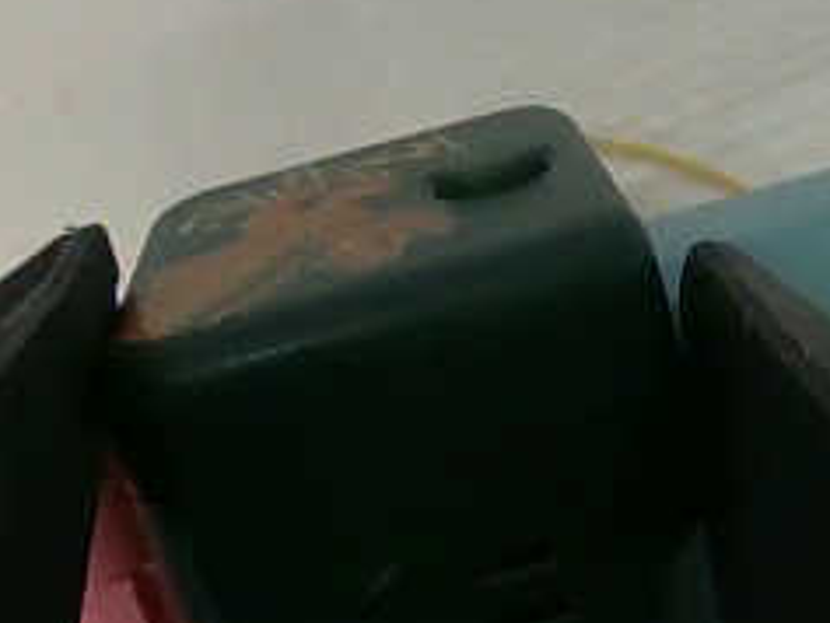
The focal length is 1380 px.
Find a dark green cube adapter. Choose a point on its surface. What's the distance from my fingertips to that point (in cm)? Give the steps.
Where the fingertips would meet: pixel (403, 275), depth ≈ 14.9 cm
Dark green cube adapter: pixel (393, 383), depth ≈ 12.8 cm
Forward = object depth - fingertip depth = 12.8 - 14.9 = -2.1 cm
Right of the fingertips ≈ -0.1 cm
Down from the fingertips ≈ 0.8 cm
Straight-line distance = √(forward² + right² + down²) = √((-2.1)² + (-0.1)² + 0.8²) = 2.2 cm
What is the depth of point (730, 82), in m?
0.312
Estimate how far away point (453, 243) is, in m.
0.134
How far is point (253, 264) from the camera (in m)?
0.142
